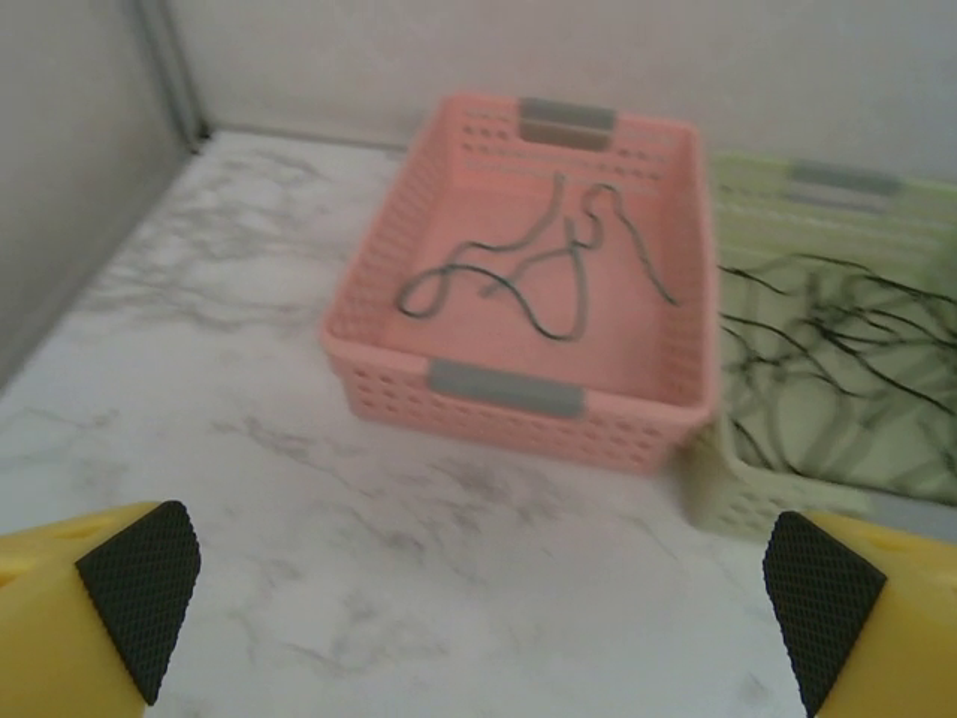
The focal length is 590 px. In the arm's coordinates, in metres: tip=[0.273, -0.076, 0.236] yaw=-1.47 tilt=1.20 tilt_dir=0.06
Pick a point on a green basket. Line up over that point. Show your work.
Green basket: pixel (748, 501)
Spot straight below the gripper: below the picture
Offset right in the picture ≈ 0.148 m
Offset up in the picture ≈ 0.094 m
Picture right, in the arm's axes = (cos(yaw), sin(yaw)) = (cos(-1.47), sin(-1.47)) = (0.101, -0.995)
Picture up, in the arm's axes = (-sin(yaw), cos(yaw)) = (0.995, 0.101)
Move = offset right · picture right + offset up · picture up = 0.148 · (0.101, -0.995) + 0.094 · (0.995, 0.101) = (0.108, -0.138) m
New position = tip + move = (0.273, -0.076) + (0.108, -0.138) = (0.381, -0.214) m
Length of the move = √(0.108² + (-0.138)²) = 0.175 m
Lined up already (within 0.02 m)? 0.175 ≥ 0.02, so no
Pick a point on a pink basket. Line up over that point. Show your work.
Pink basket: pixel (501, 392)
Spot straight below the gripper: below the picture
Offset right in the picture ≈ 0.022 m
Offset up in the picture ≈ 0.135 m
Picture right, in the arm's axes = (cos(yaw), sin(yaw)) = (cos(-1.47), sin(-1.47)) = (0.101, -0.995)
Picture up, in the arm's axes = (-sin(yaw), cos(yaw)) = (0.995, 0.101)
Move = offset right · picture right + offset up · picture up = 0.022 · (0.101, -0.995) + 0.135 · (0.995, 0.101) = (0.137, -0.008) m
New position = tip + move = (0.273, -0.076) + (0.137, -0.008) = (0.410, -0.084) m
Length of the move = √(0.137² + (-0.008)²) = 0.137 m
Lined up already (within 0.02 m)? 0.137 ≥ 0.02, so no
